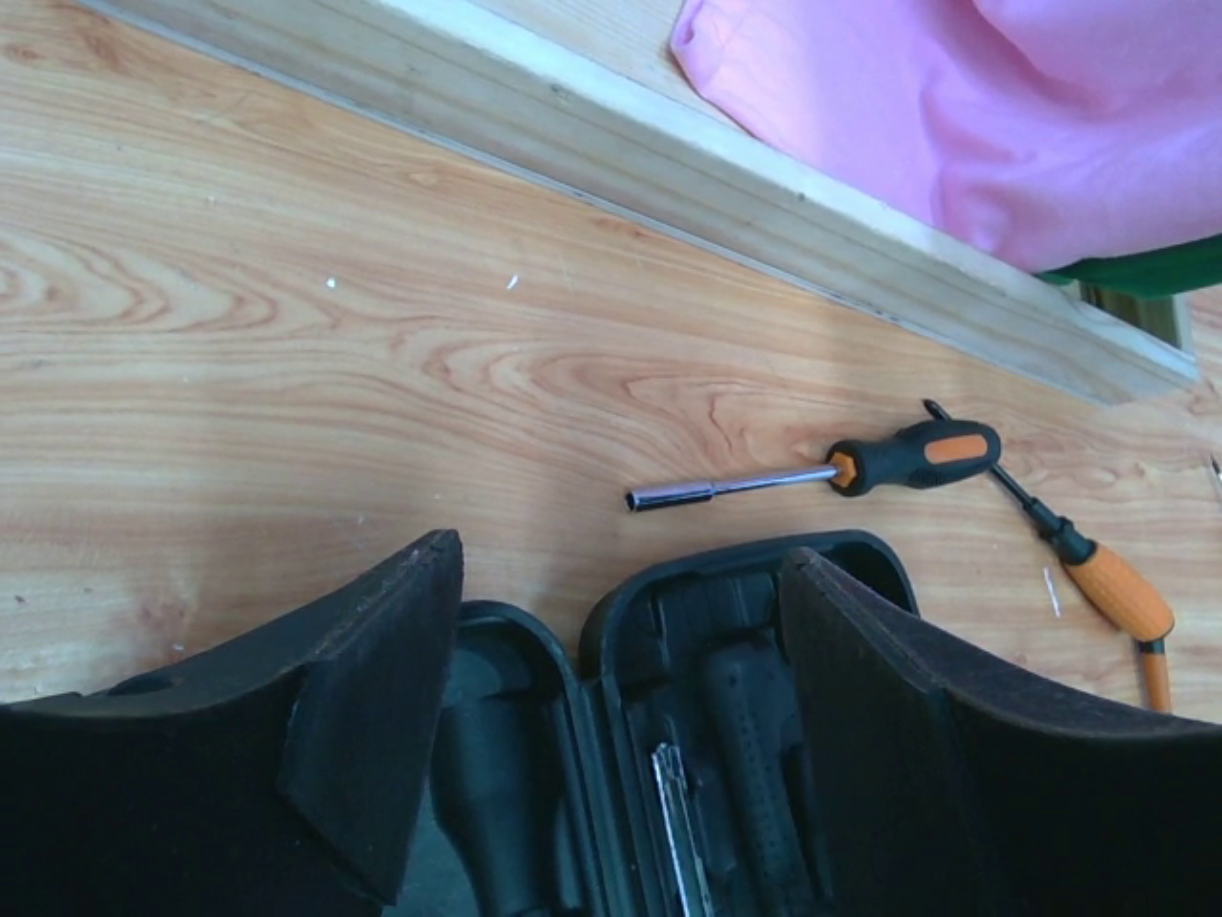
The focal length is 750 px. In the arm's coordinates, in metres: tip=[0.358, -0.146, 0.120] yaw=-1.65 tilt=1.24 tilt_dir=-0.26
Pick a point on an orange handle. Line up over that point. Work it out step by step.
Orange handle: at (1114, 587)
Where the gripper would land: (496, 601)
Error right in the image ≈ 0.338 m
Error up in the image ≈ 0.039 m
Image right, in the arm's axes = (cos(yaw), sin(yaw)) = (cos(-1.65), sin(-1.65)) = (-0.079, -0.997)
Image up, in the arm's axes = (-sin(yaw), cos(yaw)) = (0.997, -0.079)
Move = error right * image right + error up * image up = 0.338 * (-0.079, -0.997) + 0.039 * (0.997, -0.079) = (0.012, -0.340) m
Goal = tip + move = (0.358, -0.146) + (0.012, -0.340) = (0.370, -0.486) m
Length of the move = sqrt(0.012^2 + (-0.340)^2) = 0.340 m
Already lined up (within 0.02 m)? 0.340 >= 0.02, so no
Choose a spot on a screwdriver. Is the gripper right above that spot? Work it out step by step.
Screwdriver: at (930, 453)
Where the gripper would land: (496, 601)
Error right in the image ≈ 0.193 m
Error up in the image ≈ 0.082 m
Image right, in the arm's axes = (cos(yaw), sin(yaw)) = (cos(-1.65), sin(-1.65)) = (-0.079, -0.997)
Image up, in the arm's axes = (-sin(yaw), cos(yaw)) = (0.997, -0.079)
Move = error right * image right + error up * image up = 0.193 * (-0.079, -0.997) + 0.082 * (0.997, -0.079) = (0.067, -0.199) m
Goal = tip + move = (0.358, -0.146) + (0.067, -0.199) = (0.425, -0.345) m
Length of the move = sqrt(0.067^2 + (-0.199)^2) = 0.210 m
Lined up (within 0.02 m)? 0.210 >= 0.02, so no
